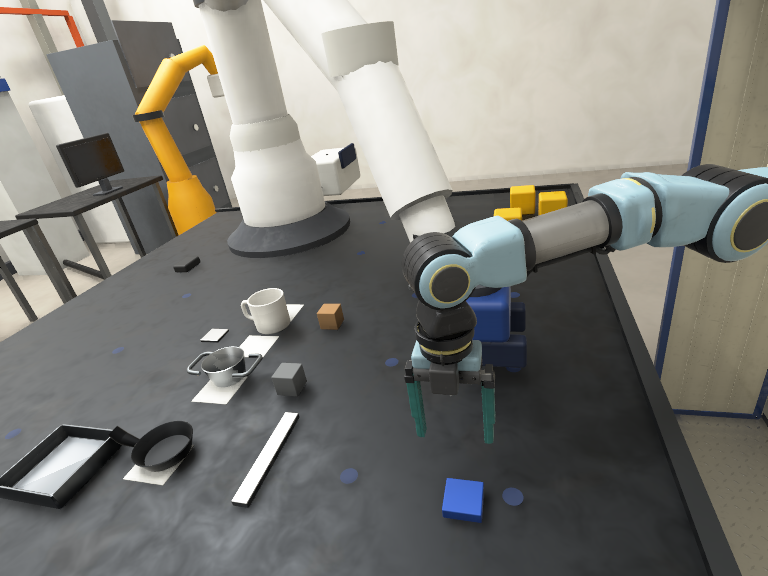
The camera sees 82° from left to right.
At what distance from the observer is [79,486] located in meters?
0.787

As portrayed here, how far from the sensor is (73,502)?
0.766 meters

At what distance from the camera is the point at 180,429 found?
867 mm

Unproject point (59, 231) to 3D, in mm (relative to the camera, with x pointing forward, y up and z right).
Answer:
(4317, 556, -3191)

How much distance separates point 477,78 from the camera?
4.492 metres

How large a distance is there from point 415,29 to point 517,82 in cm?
115.7

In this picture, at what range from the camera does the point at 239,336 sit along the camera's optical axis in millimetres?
1179

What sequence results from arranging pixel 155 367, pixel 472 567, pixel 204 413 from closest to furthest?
pixel 472 567, pixel 204 413, pixel 155 367

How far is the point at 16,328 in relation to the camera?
10.799 ft

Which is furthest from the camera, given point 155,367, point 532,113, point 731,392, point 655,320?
point 532,113

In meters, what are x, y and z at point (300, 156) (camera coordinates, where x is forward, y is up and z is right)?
(1.682, 0.504, -0.320)

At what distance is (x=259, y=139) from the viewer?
5.188 feet

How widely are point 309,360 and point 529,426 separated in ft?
1.679

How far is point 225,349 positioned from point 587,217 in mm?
844

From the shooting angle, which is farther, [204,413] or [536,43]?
[536,43]

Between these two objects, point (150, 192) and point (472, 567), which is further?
point (150, 192)

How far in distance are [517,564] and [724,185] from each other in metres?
0.524

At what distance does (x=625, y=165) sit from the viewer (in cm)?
453.9

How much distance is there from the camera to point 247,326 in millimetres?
1220

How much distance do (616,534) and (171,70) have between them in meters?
4.018

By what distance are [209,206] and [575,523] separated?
3.724m

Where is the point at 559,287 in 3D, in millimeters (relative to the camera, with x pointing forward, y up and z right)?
(1158, 1, 463)

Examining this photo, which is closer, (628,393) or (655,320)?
(628,393)
